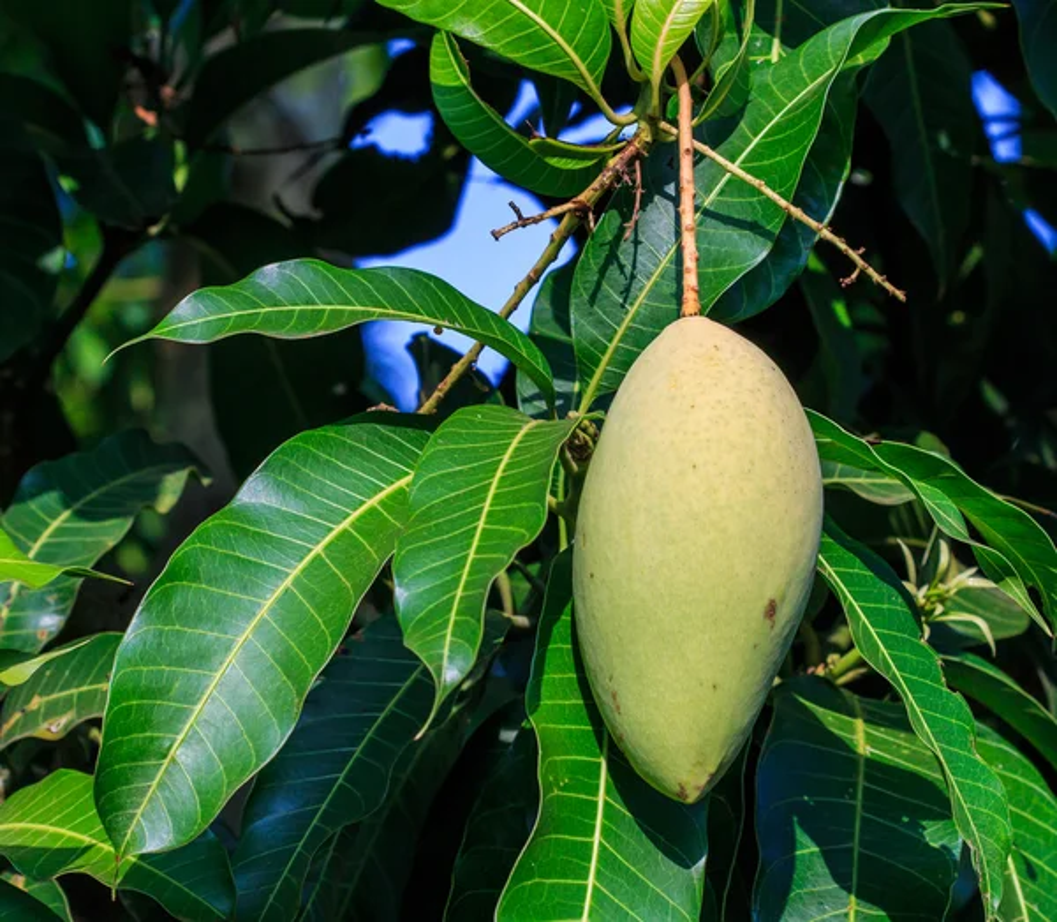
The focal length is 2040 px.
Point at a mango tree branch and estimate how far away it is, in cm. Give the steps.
Pixel: (548, 256)
Opposite edges: (425, 411), (643, 133)
Size in pixels = √((643 − 425)² + (411 − 133)²) = 353 px
True size ≈ 10.6 cm
Depth = focal length × true size / size in pixels = 2040 × 10.6 / 353 = 61.3 cm
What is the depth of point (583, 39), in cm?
60.1
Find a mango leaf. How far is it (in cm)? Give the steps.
Pixel: (247, 628)
Opposite edges: (113, 840), (384, 413)
Size in pixels = √((384 − 113)² + (840 − 413)²) = 506 px
True size ≈ 13.8 cm
Depth = focal length × true size / size in pixels = 2040 × 13.8 / 506 = 55.6 cm
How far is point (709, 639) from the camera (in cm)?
51.1
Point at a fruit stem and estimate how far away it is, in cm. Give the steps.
Pixel: (686, 191)
Opposite edges: (677, 55), (691, 316)
Size in pixels = √((691 − 677)² + (316 − 55)²) = 261 px
True size ≈ 7.3 cm
Depth = focal length × true size / size in pixels = 2040 × 7.3 / 261 = 57.1 cm
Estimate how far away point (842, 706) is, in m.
0.677
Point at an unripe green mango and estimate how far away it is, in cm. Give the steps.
Pixel: (693, 550)
Opposite edges: (668, 794), (717, 325)
Size in pixels = √((717 − 668)² + (794 − 325)²) = 472 px
True size ≈ 12.0 cm
Depth = focal length × true size / size in pixels = 2040 × 12.0 / 472 = 51.9 cm
